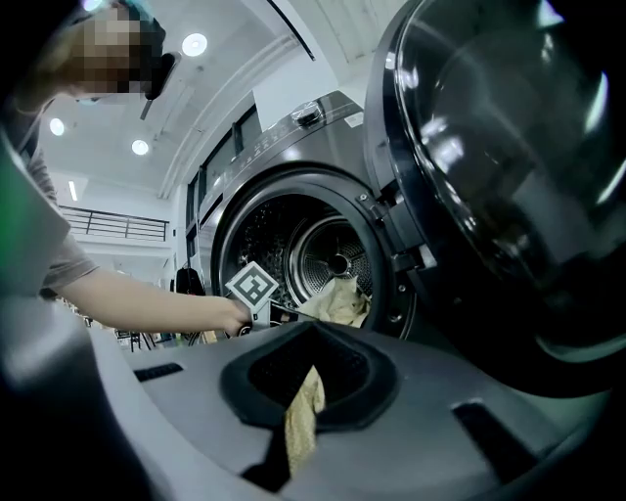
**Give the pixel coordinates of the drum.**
column 329, row 258

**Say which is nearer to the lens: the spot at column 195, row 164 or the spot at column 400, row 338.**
The spot at column 400, row 338

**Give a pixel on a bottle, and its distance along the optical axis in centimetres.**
Not in this picture

